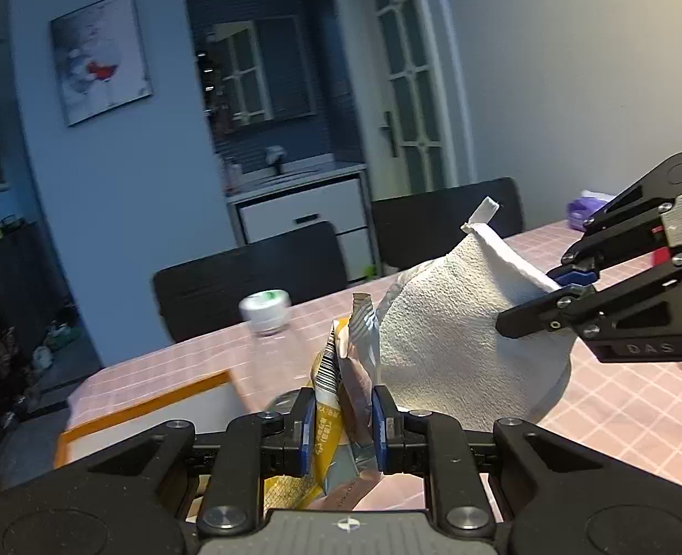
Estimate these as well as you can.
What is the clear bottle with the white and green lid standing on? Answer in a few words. the pink checked table
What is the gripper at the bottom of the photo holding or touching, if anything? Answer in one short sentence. It is holding a crinkled yellow and silver plastic package between its fingers.
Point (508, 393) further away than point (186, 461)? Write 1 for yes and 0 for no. 1
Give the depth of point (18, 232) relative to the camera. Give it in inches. Roughly 99 inches.
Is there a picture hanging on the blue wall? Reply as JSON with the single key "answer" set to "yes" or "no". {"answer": "yes"}
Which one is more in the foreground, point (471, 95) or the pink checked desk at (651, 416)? The pink checked desk at (651, 416), it seems.
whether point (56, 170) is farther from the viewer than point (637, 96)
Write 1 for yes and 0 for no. 1
